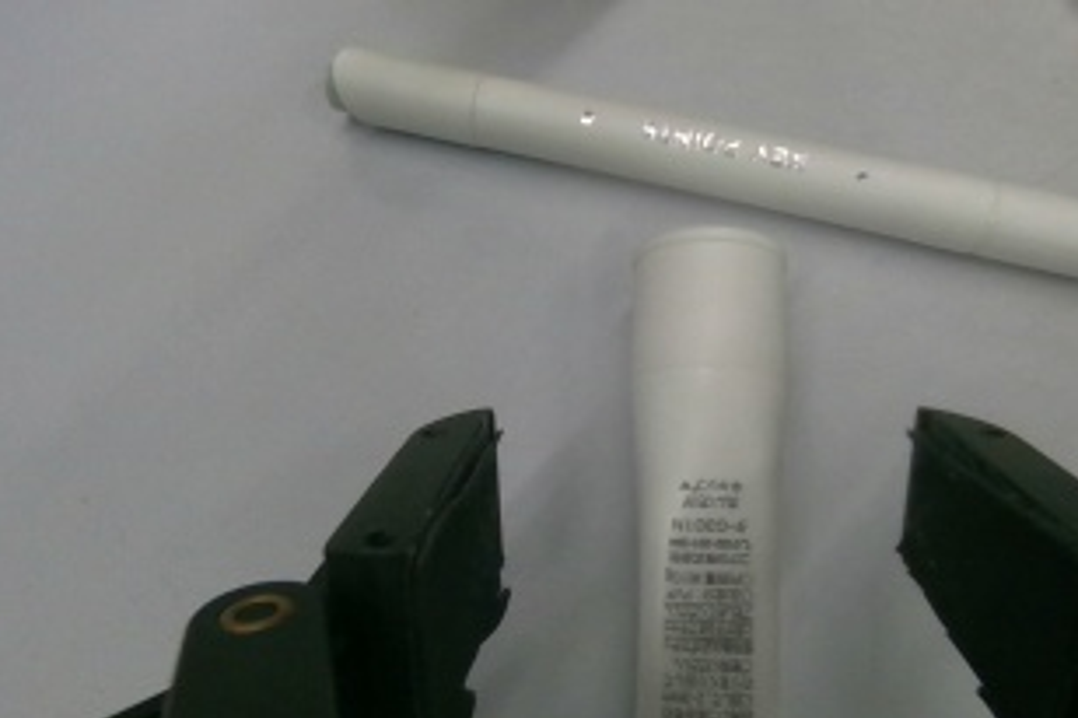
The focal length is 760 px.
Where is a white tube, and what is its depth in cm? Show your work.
Pixel: (708, 309)
Endpoints: (642, 534), (775, 534)
Apparent span = 775 - 642 = 133 px
Physical span ≈ 1.9 cm
Depth = focal length * physical span / apparent span = 760 * 1.9 / 133 = 10.9 cm
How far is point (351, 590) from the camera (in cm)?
6.6
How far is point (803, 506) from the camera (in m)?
0.127
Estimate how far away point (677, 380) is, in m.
0.109
